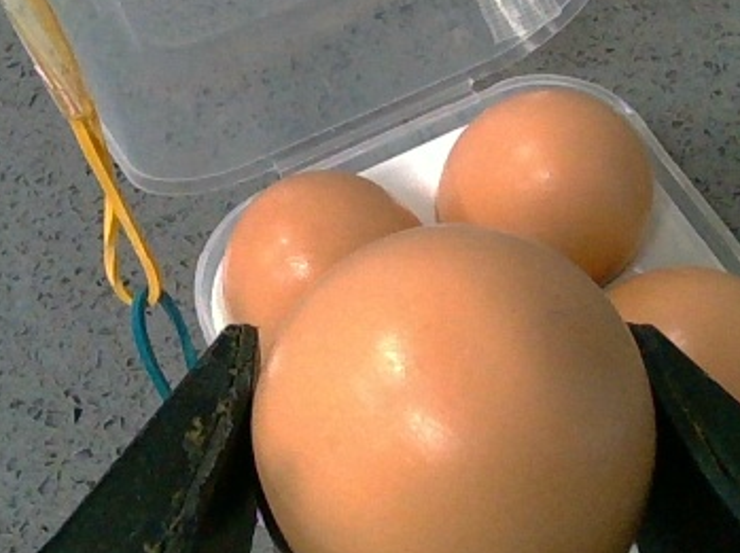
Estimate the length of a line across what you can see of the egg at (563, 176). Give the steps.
True size ≈ 3.8 cm
Opposite edges: (460, 136), (649, 210)
Size in the image = √((649 - 460)² + (210 - 136)²) = 203 px
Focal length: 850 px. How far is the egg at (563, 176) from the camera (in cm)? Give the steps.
Depth = focal length × true size / size in the image = 850 × 3.8 / 203 = 15.9 cm
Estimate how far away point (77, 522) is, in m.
0.067
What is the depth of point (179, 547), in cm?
6.6
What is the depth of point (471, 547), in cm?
7.1
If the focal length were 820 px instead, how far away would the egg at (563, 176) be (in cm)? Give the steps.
Depth = focal length × true size / size in the image = 820 × 3.8 / 203 = 15.3 cm
